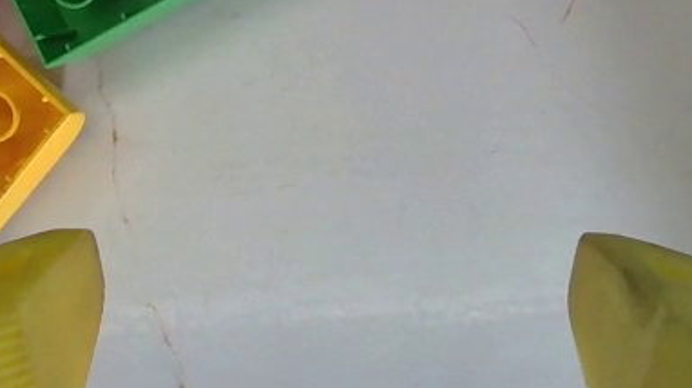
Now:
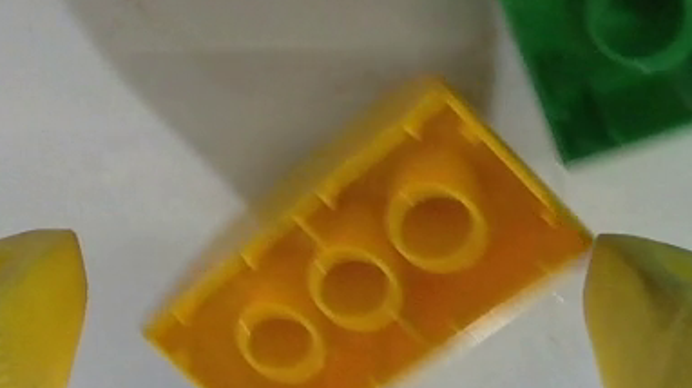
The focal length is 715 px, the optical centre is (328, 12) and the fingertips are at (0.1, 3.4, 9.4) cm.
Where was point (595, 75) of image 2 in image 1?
[61, 16]
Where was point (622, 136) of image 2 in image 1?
[70, 47]
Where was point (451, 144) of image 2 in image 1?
out of view
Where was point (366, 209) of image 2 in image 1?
out of view
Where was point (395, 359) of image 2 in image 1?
out of view
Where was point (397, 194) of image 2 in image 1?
out of view
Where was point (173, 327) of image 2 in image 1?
out of view
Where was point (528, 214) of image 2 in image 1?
[35, 100]
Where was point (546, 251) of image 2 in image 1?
[46, 120]
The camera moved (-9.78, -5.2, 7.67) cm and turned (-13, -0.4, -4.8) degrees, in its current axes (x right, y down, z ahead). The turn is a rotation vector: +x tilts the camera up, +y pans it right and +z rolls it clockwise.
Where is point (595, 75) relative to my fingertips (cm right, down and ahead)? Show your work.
Same point in image 1: (61, 16)
Lens distortion: small
Without the rotation = (61, 16) rotated by (13, 0.4, 4.8) degrees = (67, -172)
Disparity in x = 67 − 595 = -528 px
Pixels from centre = 67 − 328 = -261 px
Depth = (focal length × move right − pixels from centre × move ahead) / disparity = (715 × (-9.78) − (-261) × 7.67) / (-528) = (-6992.7 − (-2001.87)) / (-528) = -4990.83 / (-528) = 9.5 cm
Right of the camera = (x − centre x) × depth / focal length = (595 − 328) × 9.5 / 715 = 3.5 cm
Down from the camera = (y − centre y) × depth / focal length = (75 − 12) × 9.5 / 715 = 0.8 cm
Offset = (right, down, depth) − fingertips = (3.5, 0.8, 9.5) − (0.1, 3.4, 9.4) = (3.4, -2.6, 0.1) cm
Between the fingers? no
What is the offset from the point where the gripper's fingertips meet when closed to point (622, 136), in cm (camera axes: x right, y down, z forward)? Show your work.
Same point in image 1: (70, 47)
Lens distortion: small
Without the rotation = (70, 47) rotated by (13, 0.4, 4.8) degrees = (76, -138)
Disparity in x = 76 − 622 = -546 px
Pixels from centre = 76 − 328 = -252 px
Depth = (focal length × move right − pixels from centre × move ahead) / disparity = (715 × (-9.78) − (-252) × 7.67) / (-546) = (-6992.7 − (-1932.84)) / (-546) = -5059.86 / (-546) = 9.3 cm
Right of the camera = (x − centre x) × depth / focal length = (622 − 328) × 9.3 / 715 = 3.8 cm
Down from the camera = (y − centre y) × depth / focal length = (136 − 12) × 9.3 / 715 = 1.6 cm
Offset = (right, down, depth) − fingertips = (3.8, 1.6, 9.3) − (0.1, 3.4, 9.4) = (3.7, -1.8, -0.1) cm
Between the fingers? maybe
